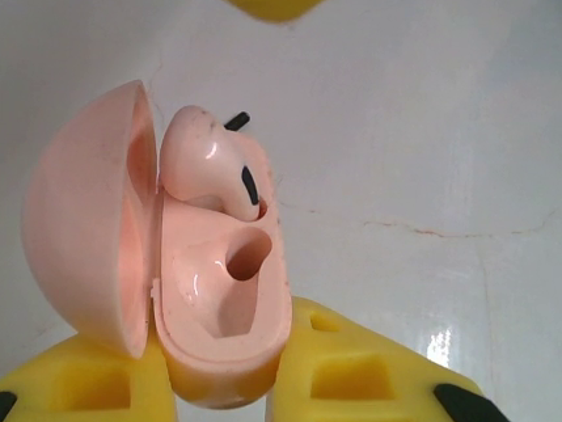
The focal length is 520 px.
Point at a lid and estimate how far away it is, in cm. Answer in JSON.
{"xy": [89, 231], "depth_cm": 6.5}
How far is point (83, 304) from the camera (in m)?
0.063
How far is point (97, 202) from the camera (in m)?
0.067
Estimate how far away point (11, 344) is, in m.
0.186
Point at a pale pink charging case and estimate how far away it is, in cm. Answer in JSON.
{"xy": [113, 244], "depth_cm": 6.4}
